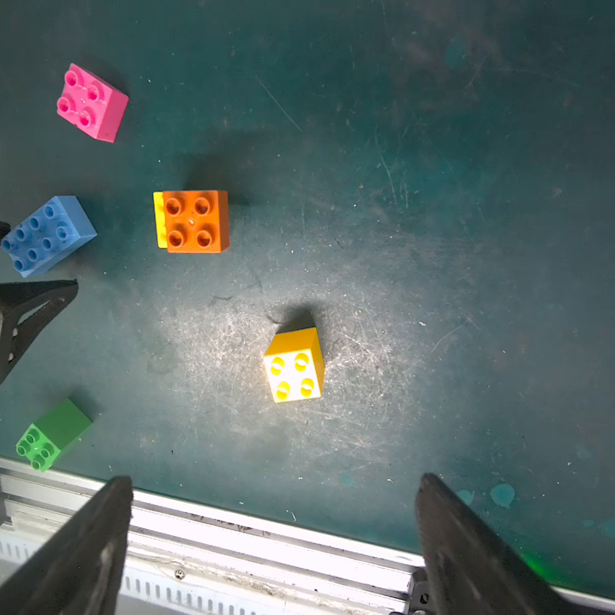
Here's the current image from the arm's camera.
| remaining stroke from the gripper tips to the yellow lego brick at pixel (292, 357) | 12.0 cm |
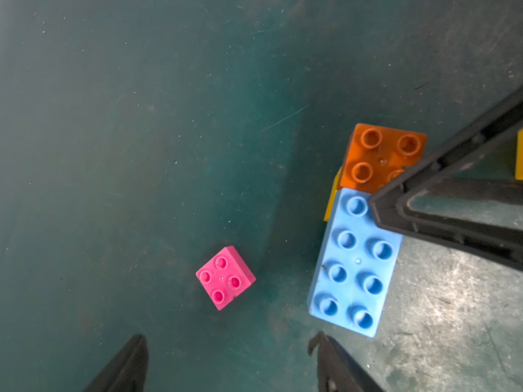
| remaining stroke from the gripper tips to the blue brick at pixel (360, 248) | 3.5 cm |
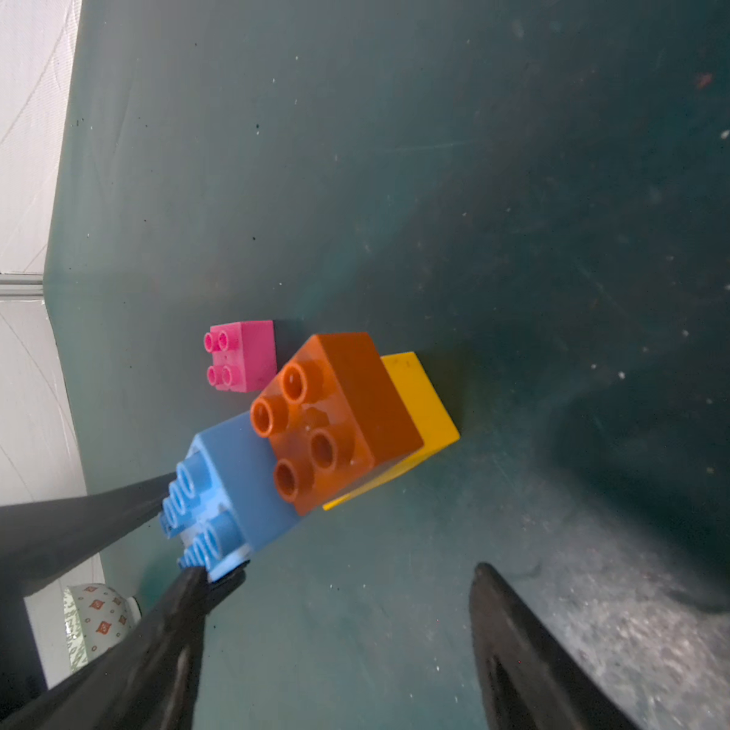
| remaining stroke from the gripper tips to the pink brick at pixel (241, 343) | 11.8 cm |
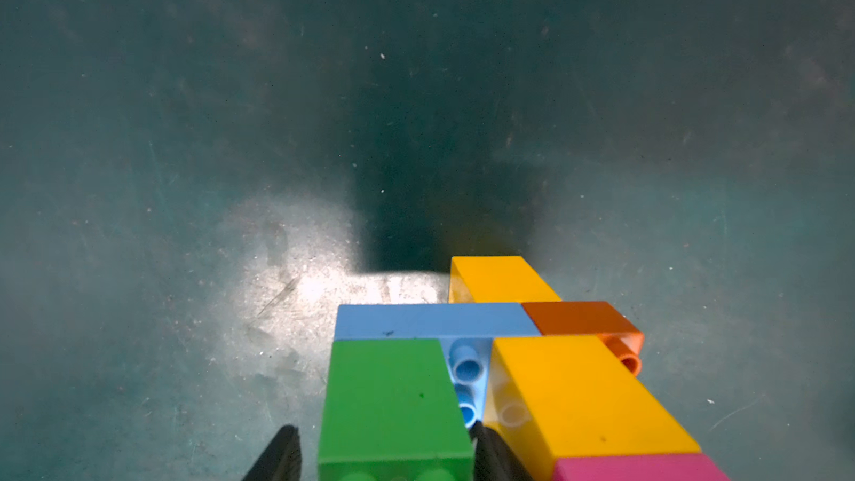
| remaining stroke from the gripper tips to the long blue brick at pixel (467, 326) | 2.5 cm |
